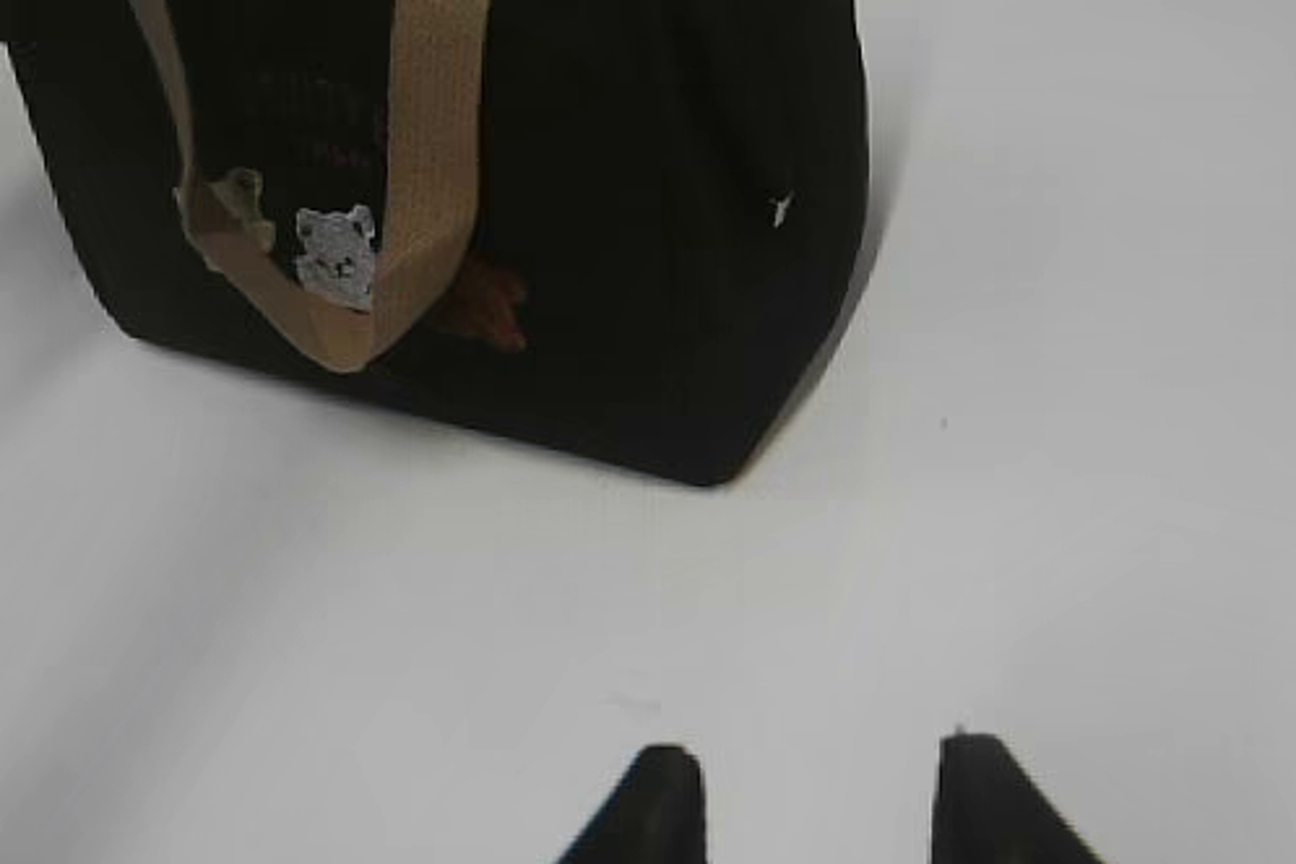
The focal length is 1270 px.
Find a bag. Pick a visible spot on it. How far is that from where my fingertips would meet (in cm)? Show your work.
Where the fingertips would meet: pixel (821, 845), depth ≈ 12.1 cm
Bag: pixel (649, 235), depth ≈ 35.2 cm
Ahead = object depth - fingertip depth = 35.2 - 12.1 = 23.1 cm
Right of the fingertips ≈ -5.0 cm
Down from the fingertips ≈ -12.0 cm
Distance = √(ahead² + right² + down²) = √(23.1² + (-5.0)² + (-12.0)²) = 26.5 cm
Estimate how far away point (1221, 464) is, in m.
0.42
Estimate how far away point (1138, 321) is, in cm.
45.6
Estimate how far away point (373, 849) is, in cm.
36.4
